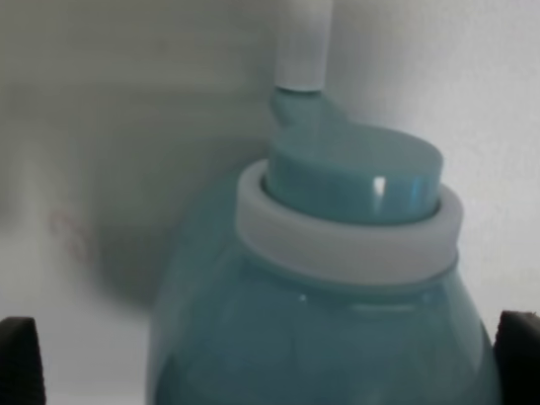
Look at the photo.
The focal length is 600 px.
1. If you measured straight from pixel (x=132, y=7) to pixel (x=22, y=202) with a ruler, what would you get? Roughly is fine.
56 mm
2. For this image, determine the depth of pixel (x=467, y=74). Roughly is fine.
144 mm
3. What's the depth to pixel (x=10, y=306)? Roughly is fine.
163 mm
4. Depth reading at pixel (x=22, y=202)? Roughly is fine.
152 mm
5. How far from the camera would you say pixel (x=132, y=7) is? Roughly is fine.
135 mm
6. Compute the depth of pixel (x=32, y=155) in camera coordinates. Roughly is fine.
147 mm
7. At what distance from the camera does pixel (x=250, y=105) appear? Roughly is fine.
144 mm
